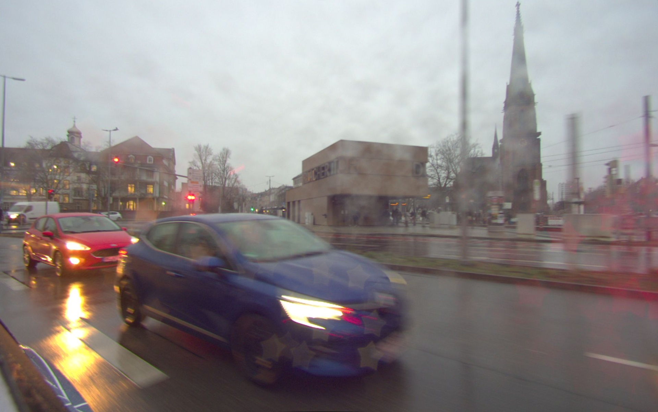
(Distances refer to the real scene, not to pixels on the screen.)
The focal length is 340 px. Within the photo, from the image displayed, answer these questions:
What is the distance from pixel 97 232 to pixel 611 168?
25801 mm

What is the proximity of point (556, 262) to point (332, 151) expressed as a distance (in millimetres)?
23561

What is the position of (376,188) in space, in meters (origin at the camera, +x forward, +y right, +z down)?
(30.98, 4.79, -1.41)

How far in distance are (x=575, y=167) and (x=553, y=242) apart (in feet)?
34.8

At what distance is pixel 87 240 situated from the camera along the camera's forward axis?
7.89m

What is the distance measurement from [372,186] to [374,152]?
304 cm

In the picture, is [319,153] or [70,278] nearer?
[70,278]

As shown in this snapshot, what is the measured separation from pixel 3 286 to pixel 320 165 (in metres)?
29.4

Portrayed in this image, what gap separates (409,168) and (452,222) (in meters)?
6.40

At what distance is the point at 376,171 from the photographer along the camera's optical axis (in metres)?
30.9

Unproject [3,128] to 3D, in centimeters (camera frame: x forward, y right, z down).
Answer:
(2761, -2586, -596)

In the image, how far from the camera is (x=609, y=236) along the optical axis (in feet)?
53.1

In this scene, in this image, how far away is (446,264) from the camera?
843cm

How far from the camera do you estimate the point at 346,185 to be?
1180 inches

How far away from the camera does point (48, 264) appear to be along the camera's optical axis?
8240 mm

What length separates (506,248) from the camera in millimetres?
13363

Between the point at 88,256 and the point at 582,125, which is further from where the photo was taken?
the point at 88,256

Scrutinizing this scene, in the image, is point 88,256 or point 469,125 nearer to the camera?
point 88,256

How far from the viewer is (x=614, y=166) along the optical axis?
20272mm

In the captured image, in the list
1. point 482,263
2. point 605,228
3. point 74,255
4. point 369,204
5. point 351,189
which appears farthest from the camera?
point 369,204

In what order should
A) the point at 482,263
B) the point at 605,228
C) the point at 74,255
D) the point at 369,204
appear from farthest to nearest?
the point at 369,204 > the point at 605,228 > the point at 482,263 > the point at 74,255

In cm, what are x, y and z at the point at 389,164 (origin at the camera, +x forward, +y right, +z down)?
(3139, 601, -356)

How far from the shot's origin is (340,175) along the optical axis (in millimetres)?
29868
